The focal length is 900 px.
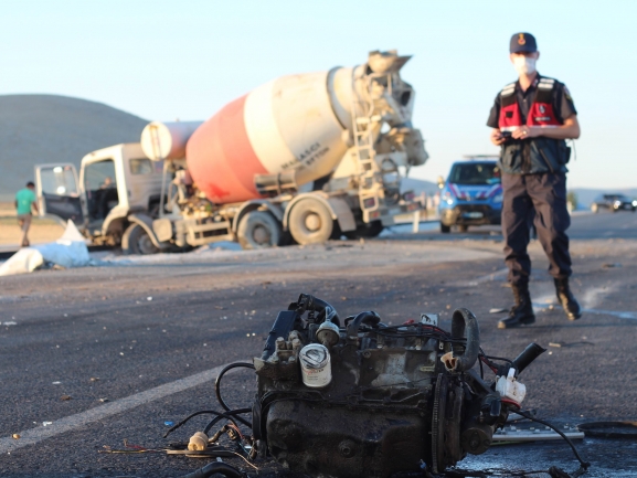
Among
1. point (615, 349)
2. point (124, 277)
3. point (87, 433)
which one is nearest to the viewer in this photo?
point (87, 433)

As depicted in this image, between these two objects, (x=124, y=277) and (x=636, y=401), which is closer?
(x=636, y=401)

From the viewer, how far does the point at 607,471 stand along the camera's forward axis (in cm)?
312

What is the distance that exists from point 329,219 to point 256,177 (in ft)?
6.85

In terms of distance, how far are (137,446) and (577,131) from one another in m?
4.52

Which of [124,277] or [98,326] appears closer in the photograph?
[98,326]

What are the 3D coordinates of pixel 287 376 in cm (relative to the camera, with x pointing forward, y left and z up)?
(294, 10, -45)

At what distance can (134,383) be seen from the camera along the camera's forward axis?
4681mm

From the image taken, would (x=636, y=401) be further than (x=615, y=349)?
No

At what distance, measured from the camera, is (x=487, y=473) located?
306 centimetres

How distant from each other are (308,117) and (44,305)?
10.8 m

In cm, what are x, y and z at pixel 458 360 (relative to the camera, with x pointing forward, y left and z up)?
(291, -45, -39)

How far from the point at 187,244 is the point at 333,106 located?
515 centimetres

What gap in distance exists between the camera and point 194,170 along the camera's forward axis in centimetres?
2073

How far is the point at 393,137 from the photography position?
19054 millimetres

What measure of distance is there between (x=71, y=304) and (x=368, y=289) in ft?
9.98

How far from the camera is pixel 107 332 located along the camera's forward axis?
663cm

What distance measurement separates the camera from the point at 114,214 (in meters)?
21.6

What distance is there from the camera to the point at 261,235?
20054 mm

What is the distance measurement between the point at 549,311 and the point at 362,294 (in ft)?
6.95

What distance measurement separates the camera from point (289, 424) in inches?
114

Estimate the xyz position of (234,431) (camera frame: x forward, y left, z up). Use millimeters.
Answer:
(3490, 325, -744)

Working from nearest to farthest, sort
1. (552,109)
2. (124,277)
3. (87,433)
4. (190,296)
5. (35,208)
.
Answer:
(87,433) → (552,109) → (190,296) → (124,277) → (35,208)
